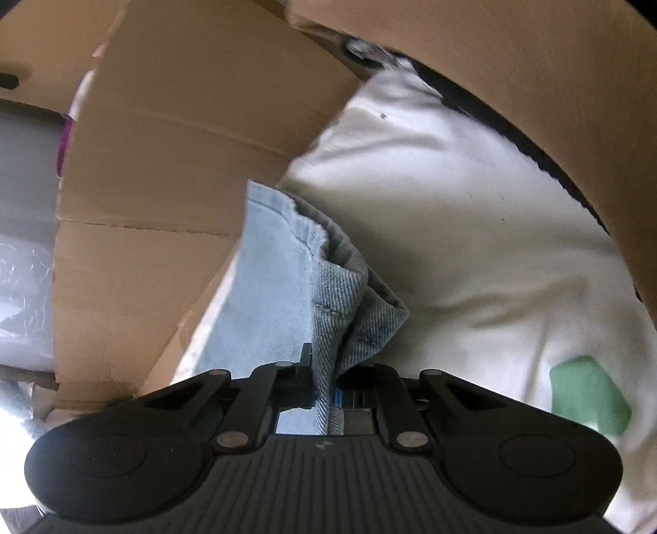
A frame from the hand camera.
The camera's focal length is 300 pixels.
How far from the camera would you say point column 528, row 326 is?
12.3 cm
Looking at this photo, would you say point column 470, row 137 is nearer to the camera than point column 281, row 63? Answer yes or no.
yes
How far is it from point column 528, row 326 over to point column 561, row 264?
3.5 cm
